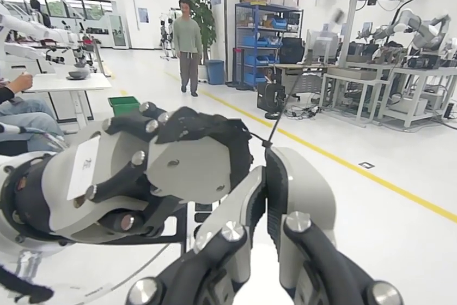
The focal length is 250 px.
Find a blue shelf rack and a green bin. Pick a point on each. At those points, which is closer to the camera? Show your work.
Blue shelf rack: pixel (265, 41), depth: about 452.8 cm
Green bin: pixel (123, 104), depth: about 223.3 cm
Depths: 223.3 < 452.8
Answer: green bin
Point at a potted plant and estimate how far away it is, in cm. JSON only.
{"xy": [202, 11], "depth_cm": 475.7}
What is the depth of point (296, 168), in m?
0.105
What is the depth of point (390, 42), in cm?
359.0
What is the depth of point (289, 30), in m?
4.638
